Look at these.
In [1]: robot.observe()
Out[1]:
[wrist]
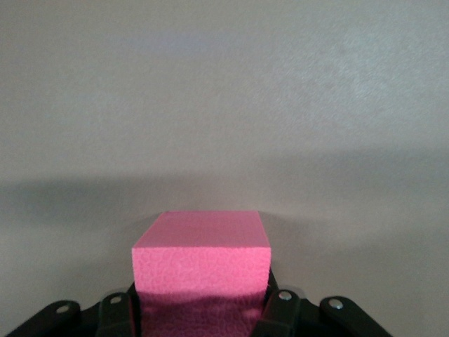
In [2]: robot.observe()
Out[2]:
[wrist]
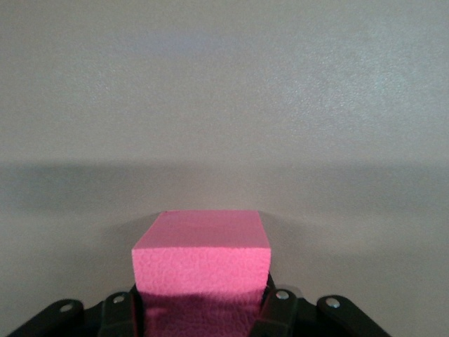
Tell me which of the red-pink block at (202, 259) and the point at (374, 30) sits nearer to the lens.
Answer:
the red-pink block at (202, 259)
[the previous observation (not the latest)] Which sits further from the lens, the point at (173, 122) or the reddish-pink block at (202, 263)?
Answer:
the point at (173, 122)
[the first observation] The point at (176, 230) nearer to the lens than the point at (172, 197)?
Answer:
yep
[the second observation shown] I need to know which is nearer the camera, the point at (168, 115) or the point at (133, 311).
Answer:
the point at (133, 311)
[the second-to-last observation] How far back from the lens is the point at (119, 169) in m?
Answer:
about 0.168m
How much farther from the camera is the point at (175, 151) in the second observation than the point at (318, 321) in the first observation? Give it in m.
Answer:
0.062m
